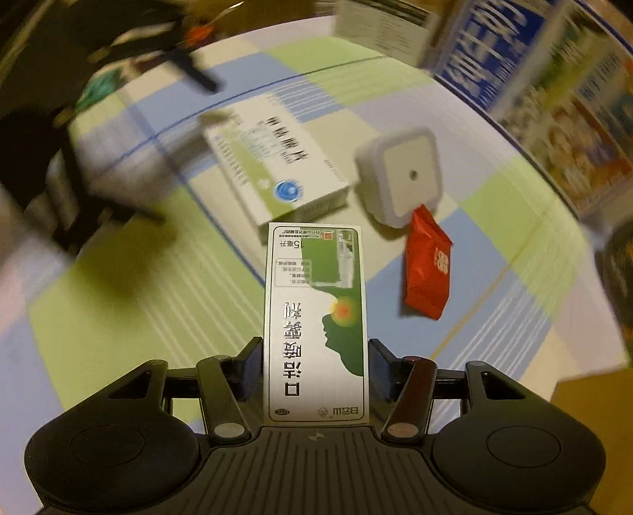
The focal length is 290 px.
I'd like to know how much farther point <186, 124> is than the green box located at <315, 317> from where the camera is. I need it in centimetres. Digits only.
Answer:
8.8
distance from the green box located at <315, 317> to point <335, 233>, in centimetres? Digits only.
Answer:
4.1
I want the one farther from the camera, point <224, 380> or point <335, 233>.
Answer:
point <335, 233>
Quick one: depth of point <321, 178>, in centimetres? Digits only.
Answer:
18.1
